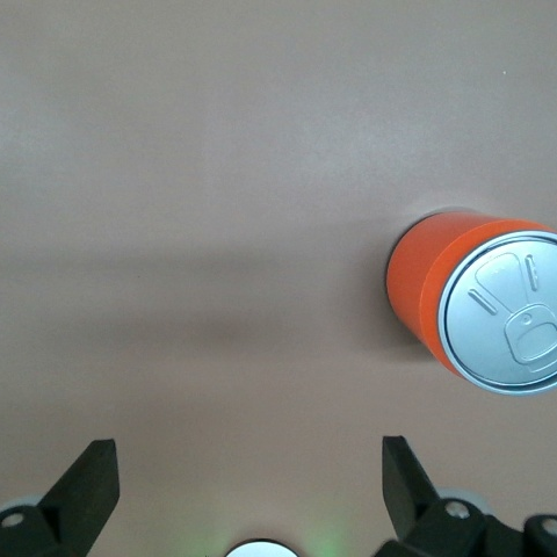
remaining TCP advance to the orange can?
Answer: 26.7 centimeters.
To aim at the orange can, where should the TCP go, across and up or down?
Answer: Right: 23.0 centimeters / up: 1.1 centimeters.
